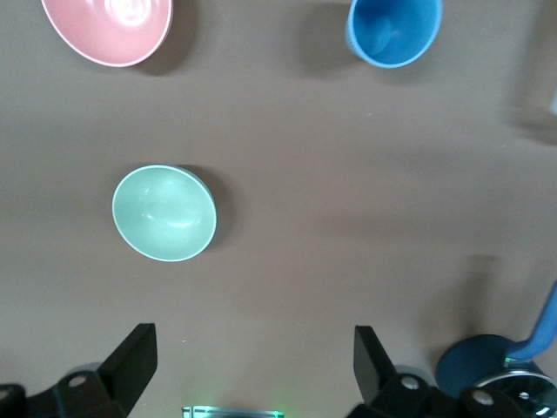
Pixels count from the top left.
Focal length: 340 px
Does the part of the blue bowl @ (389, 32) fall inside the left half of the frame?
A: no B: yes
A: no
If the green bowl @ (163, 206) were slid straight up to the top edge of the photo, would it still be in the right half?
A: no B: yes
A: no
